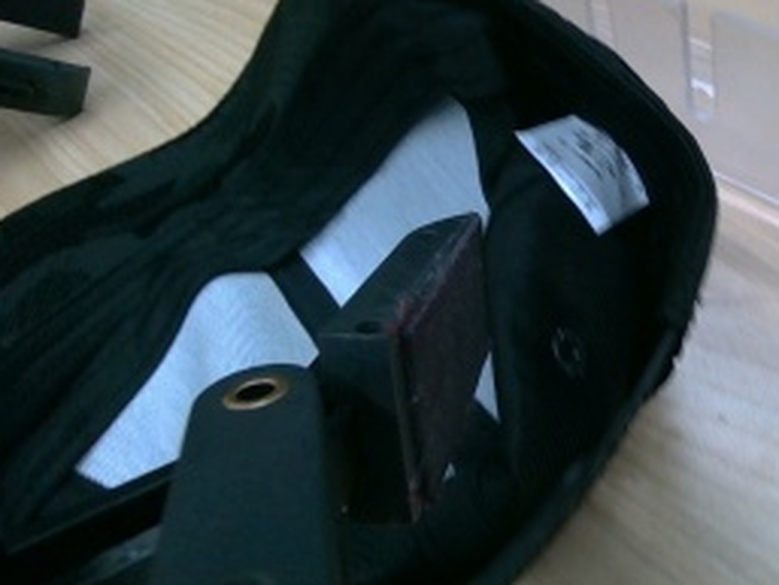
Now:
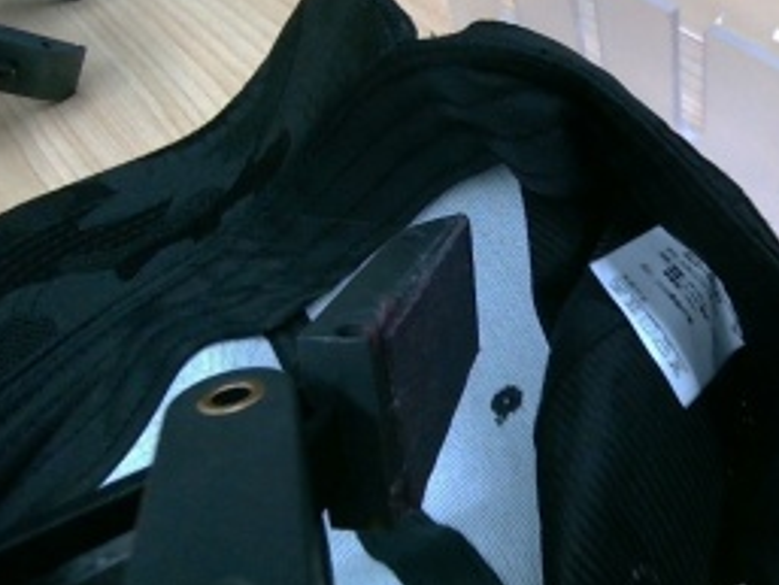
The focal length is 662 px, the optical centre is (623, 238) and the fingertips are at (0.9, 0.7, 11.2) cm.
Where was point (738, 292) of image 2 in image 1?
[642, 164]
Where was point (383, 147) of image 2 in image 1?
[354, 95]
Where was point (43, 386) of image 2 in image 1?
[83, 319]
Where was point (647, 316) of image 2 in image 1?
[563, 169]
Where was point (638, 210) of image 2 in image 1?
[555, 104]
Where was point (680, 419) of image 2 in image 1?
[596, 240]
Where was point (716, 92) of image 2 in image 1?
[622, 30]
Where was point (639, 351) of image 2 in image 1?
[557, 193]
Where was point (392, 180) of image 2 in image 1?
[365, 123]
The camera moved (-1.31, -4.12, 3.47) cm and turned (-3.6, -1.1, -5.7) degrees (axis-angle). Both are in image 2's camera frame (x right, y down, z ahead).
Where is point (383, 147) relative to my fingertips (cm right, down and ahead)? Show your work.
Same point in image 1: (354, 95)
Lens distortion: small
Without the rotation = (354, 95) rotated by (3.6, 1.1, 5.7) degrees = (382, 26)
Parallax in y = 26 - 147 = -121 px
Pixels from centre = 26 - 238 = -212 px
Depth = (focal length * move down - pixels from centre * move ahead) / parallax = (662 * (-4.12) - (-212) * 3.47) / (-121) = (-2727.44 - (-735.64)) / (-121) = -1991.8 / (-121) = 16.5 cm
Right of the camera = (x - centre x) * depth / focal length = (383 - 623) * 16.5 / 662 = -6.0 cm
Down from the camera = (y - centre y) * depth / focal length = (147 - 238) * 16.5 / 662 = -2.3 cm
Offset = (right, down, depth) - fingertips = (-6.0, -2.3, 16.5) - (0.9, 0.7, 11.2) = (-6.9, -3.0, 5.3) cm
If I closed now, would that point be between the fingertips? no
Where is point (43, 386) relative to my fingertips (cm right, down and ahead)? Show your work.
Same point in image 1: (83, 319)
Lens distortion: small
Without the rotation = (83, 319) rotated by (3.6, 1.1, 5.7) degrees = (102, 224)
Parallax in y = 224 - 386 = -162 px
Pixels from centre = 224 - 238 = -14 px
Depth = (focal length * move down - pixels from centre * move ahead) / parallax = (662 * (-4.12) - (-14) * 3.47) / (-162) = (-2727.44 - (-48.58)) / (-162) = -2678.86 / (-162) = 16.5 cm
Right of the camera = (x - centre x) * depth / focal length = (43 - 623) * 16.5 / 662 = -14.5 cm
Down from the camera = (y - centre y) * depth / focal length = (386 - 238) * 16.5 / 662 = 3.7 cm
Offset = (right, down, depth) - fingertips = (-14.5, 3.7, 16.5) - (0.9, 0.7, 11.2) = (-15.4, 3.0, 5.3) cm
If I closed now, would that point be between the fingertips? no
